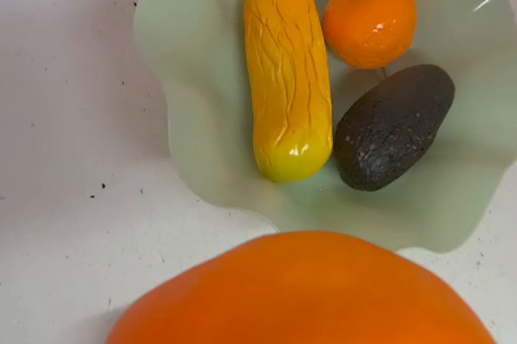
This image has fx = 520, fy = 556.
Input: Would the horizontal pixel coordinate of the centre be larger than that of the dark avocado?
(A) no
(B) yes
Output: A
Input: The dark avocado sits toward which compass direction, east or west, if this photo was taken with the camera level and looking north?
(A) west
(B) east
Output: B
